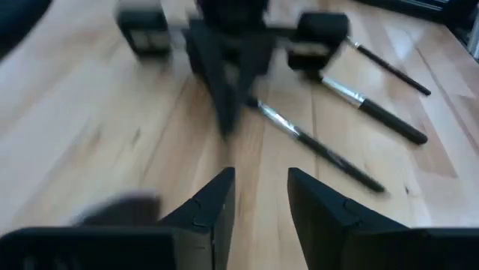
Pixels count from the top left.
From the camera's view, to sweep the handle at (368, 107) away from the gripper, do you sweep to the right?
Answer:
yes
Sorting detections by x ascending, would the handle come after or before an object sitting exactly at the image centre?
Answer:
after
